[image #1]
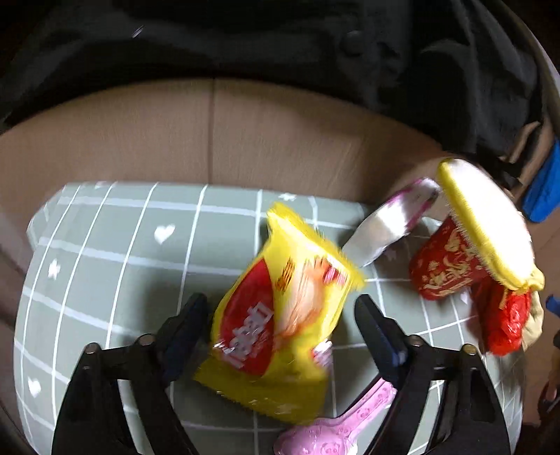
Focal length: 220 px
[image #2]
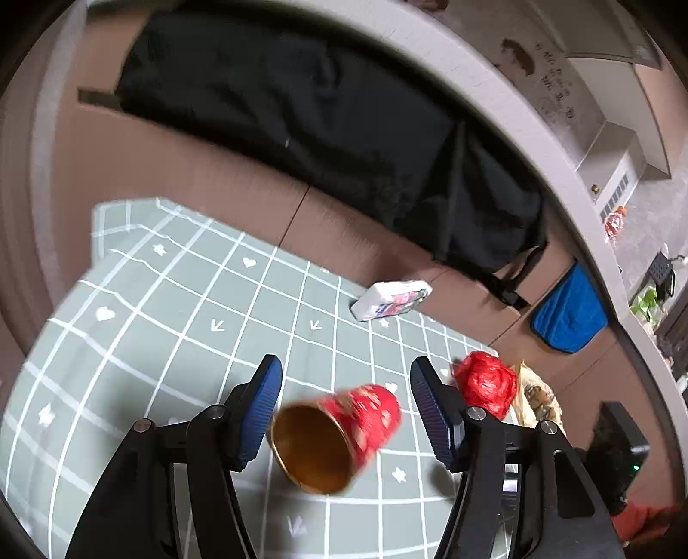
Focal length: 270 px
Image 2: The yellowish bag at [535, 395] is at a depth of 48.0 cm.
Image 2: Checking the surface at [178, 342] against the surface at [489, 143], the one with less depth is the surface at [178, 342].
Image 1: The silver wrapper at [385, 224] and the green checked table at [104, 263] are 19.0 cm apart.
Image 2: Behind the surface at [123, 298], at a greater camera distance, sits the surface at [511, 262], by 18.6 cm.
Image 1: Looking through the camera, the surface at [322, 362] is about 9.5 cm away.
